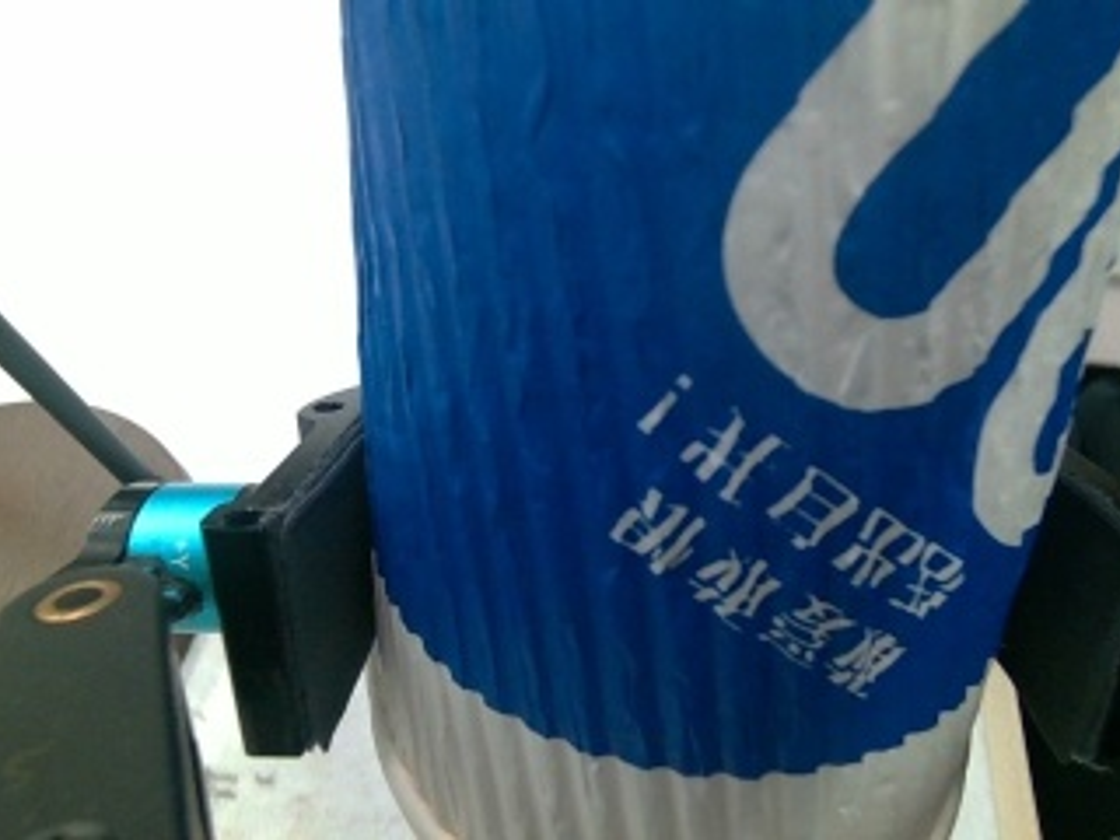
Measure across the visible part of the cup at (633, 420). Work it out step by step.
Actual size: about 5.9 cm
Opposite edges: (365, 420), (1069, 420)
Size in pixels = 1069 - 365 = 704 px
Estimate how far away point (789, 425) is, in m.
0.053
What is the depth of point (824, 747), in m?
0.065
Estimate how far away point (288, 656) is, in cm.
7.3
